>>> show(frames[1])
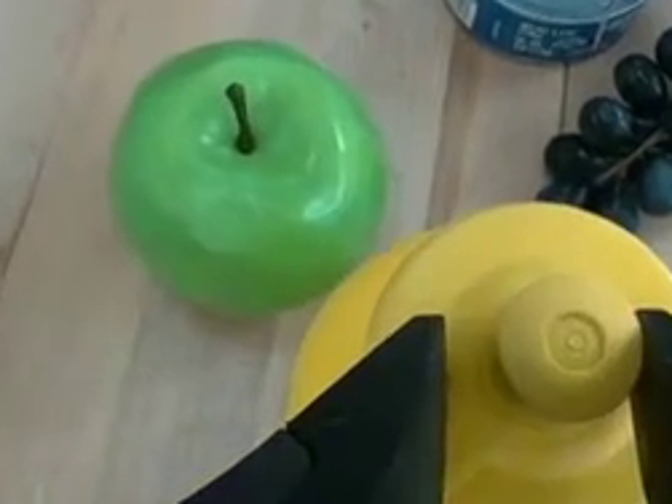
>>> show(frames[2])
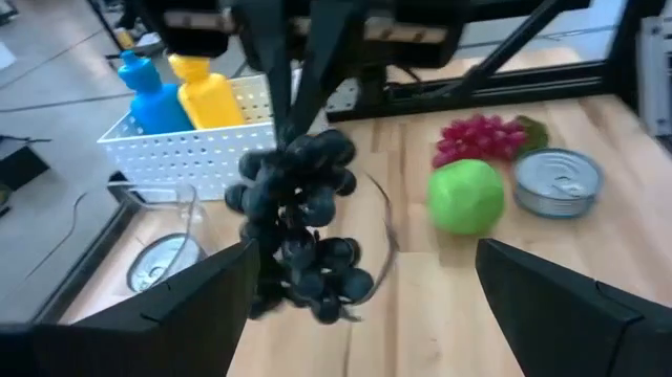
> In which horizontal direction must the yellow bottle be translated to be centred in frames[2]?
right
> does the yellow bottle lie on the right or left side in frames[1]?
right
